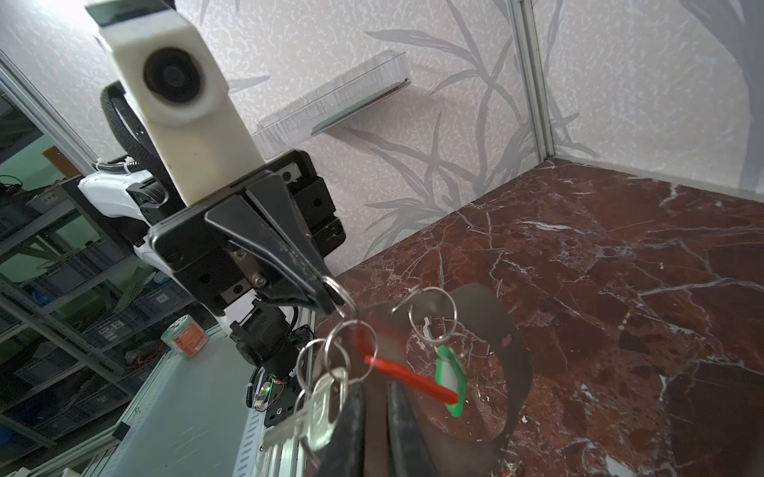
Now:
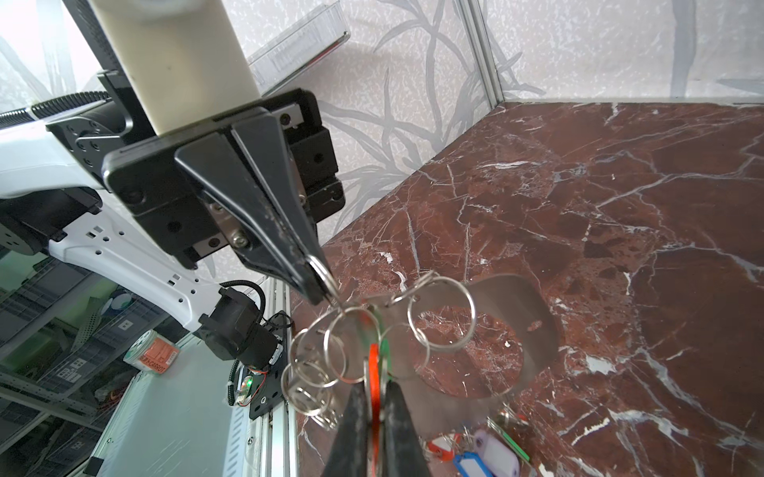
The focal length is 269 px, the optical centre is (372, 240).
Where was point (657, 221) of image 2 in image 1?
[705, 327]
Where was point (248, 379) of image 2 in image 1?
[267, 385]
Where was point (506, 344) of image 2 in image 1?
[524, 419]
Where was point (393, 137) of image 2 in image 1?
[436, 175]
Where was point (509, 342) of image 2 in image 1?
[527, 418]
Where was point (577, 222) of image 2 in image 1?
[615, 306]
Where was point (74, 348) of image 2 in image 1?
[116, 310]
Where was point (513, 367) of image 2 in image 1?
[527, 445]
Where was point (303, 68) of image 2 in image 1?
[363, 107]
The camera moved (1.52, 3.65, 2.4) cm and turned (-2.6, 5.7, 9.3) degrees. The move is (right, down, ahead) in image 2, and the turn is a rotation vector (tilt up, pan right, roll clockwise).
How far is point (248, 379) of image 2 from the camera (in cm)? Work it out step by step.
Same point in image 1: (267, 385)
Lens distortion: small, but non-square pixels can throw off triangulation
Depth ≈ 48.6 cm
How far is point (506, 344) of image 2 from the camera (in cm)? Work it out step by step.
Same point in image 1: (524, 419)
Lens distortion: small, but non-square pixels can throw off triangulation
Depth ≈ 30.0 cm
